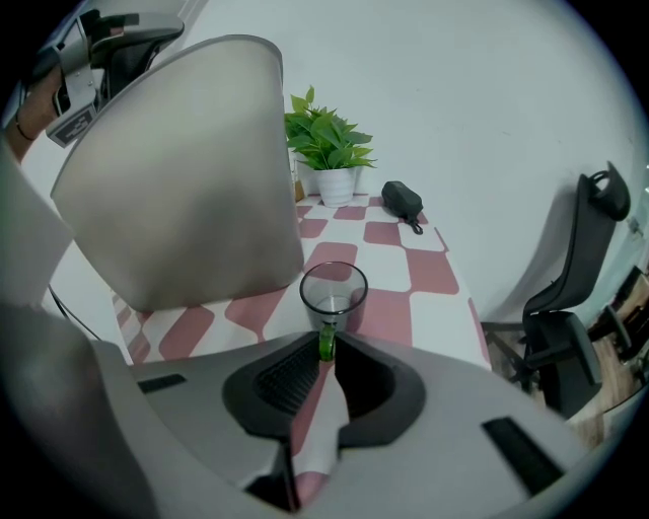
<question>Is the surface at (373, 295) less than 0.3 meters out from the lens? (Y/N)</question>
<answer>Y.</answer>
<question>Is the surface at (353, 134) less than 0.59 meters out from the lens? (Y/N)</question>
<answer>Y.</answer>
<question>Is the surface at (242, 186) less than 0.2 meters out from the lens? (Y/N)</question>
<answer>Y.</answer>
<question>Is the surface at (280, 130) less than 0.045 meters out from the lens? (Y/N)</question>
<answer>N.</answer>
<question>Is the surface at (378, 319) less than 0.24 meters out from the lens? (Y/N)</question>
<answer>Y.</answer>
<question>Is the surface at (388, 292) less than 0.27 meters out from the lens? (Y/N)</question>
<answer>Y.</answer>
